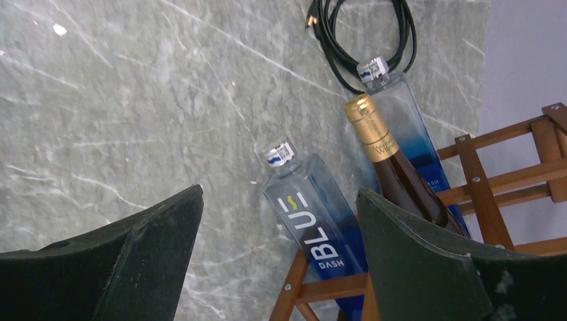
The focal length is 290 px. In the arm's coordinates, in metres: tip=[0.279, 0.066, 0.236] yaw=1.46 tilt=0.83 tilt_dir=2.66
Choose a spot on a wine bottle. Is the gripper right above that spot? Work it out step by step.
Wine bottle: pixel (406, 190)
Where the gripper would land: (216, 154)
Offset right in the image ≈ 0.164 m
Offset up in the image ≈ -0.027 m
Image right, in the arm's axes = (cos(yaw), sin(yaw)) = (cos(1.46), sin(1.46)) = (0.111, 0.994)
Image up, in the arm's axes = (-sin(yaw), cos(yaw)) = (-0.994, 0.111)
Move = offset right · image right + offset up · image up = 0.164 · (0.111, 0.994) + (-0.027) · (-0.994, 0.111) = (0.045, 0.160) m
New position = tip + move = (0.279, 0.066) + (0.045, 0.160) = (0.324, 0.226) m
Length of the move = √(0.045² + 0.160²) = 0.166 m
Lined up (within 0.02 m)? 0.166 ≥ 0.02, so no
